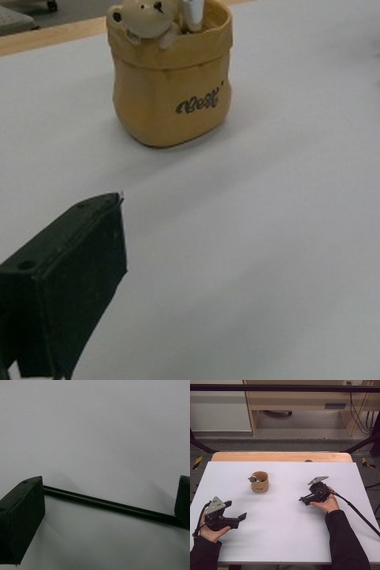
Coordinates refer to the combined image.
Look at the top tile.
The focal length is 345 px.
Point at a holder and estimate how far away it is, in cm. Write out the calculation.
Pixel: (172, 88)
Edges: (115, 73), (228, 73)
Apparent size = 228 − 115 = 113 px
Real size ≈ 7.4 cm
Distance from the camera = focal length × real size ÷ apparent size = 345 × 7.4 ÷ 113 = 22.6 cm
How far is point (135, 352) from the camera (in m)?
0.151
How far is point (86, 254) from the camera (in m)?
0.074
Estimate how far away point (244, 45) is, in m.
0.364
